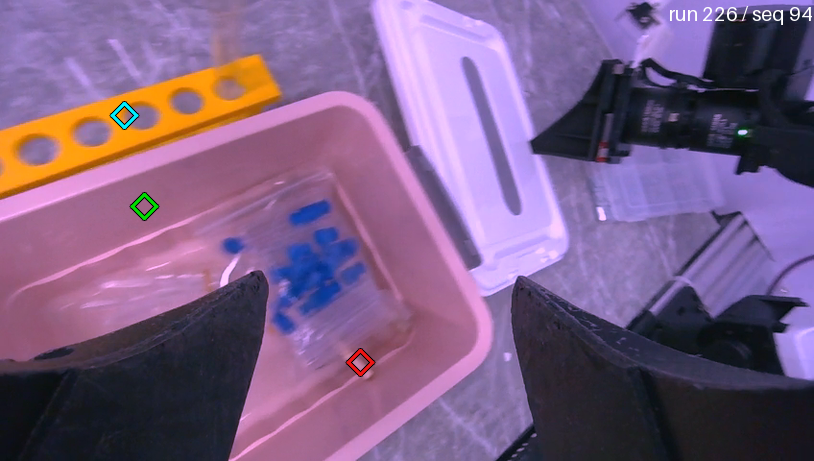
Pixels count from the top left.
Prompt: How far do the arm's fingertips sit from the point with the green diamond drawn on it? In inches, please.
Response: 8.3 in

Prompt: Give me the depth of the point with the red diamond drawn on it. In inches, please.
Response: 13.1 in

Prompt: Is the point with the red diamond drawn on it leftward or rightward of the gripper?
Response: left

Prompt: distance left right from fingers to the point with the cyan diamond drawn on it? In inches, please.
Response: 7.6 in left

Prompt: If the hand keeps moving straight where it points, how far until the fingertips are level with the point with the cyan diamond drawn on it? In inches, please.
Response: 6.4 in

